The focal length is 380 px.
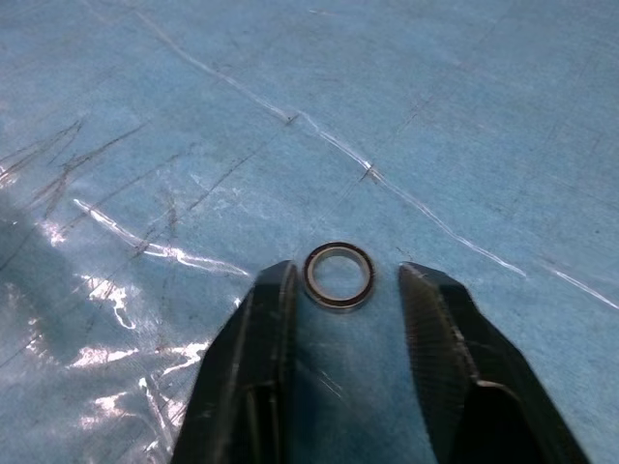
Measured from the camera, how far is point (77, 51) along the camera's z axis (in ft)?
0.542

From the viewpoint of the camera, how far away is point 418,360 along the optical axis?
8.5 centimetres

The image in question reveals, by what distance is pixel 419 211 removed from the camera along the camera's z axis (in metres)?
0.118

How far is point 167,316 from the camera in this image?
0.102m

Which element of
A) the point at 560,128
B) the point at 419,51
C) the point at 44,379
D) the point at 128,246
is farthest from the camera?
the point at 419,51

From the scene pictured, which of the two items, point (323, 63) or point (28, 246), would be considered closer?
point (28, 246)

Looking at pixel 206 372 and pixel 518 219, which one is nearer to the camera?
pixel 206 372

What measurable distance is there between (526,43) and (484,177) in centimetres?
8.3

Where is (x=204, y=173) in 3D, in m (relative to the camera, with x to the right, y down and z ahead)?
(-0.033, -0.021, 0.128)

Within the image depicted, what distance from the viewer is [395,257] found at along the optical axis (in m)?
0.110

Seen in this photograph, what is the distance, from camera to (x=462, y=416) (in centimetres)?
6.3

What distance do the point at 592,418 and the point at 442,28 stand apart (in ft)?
0.516

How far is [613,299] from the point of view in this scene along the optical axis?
102 mm

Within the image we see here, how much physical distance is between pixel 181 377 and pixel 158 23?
0.161m

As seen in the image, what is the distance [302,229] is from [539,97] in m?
0.108

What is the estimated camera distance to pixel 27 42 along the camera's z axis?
0.556 ft

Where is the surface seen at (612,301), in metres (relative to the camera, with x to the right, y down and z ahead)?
(0.084, 0.018, 0.102)
